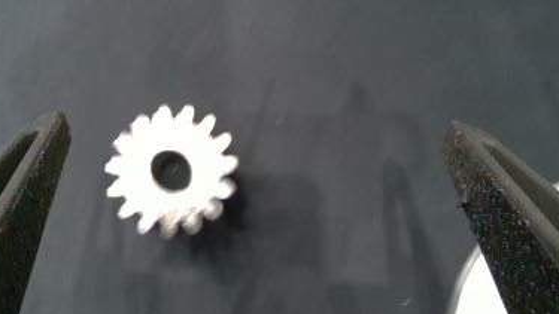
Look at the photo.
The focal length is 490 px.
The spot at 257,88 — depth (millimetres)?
187 mm
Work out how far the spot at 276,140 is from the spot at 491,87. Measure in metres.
0.085 m
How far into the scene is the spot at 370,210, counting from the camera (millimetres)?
187 mm
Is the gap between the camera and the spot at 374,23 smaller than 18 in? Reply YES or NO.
YES
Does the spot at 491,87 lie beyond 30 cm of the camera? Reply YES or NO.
NO
